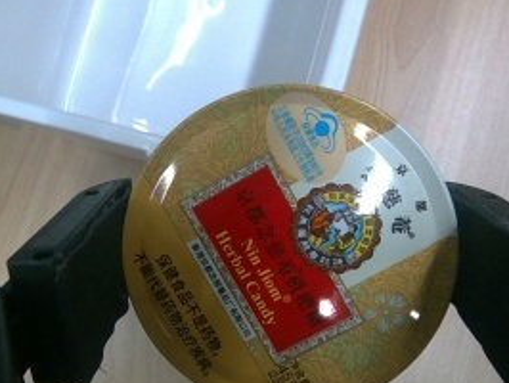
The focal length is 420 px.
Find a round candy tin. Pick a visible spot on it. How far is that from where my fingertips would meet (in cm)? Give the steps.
Where the fingertips would meet: pixel (280, 221), depth ≈ 11.4 cm
Round candy tin: pixel (291, 226), depth ≈ 8.2 cm
Forward = object depth − fingertip depth = 8.2 − 11.4 = -3.2 cm
Right of the fingertips ≈ 0.0 cm
Down from the fingertips ≈ -0.1 cm
Distance = √(forward² + right² + down²) = √((-3.2)² + 0.0² + (-0.1)²) = 3.2 cm
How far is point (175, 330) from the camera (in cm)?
8.6
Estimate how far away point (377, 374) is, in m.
0.08
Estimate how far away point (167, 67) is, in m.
0.27
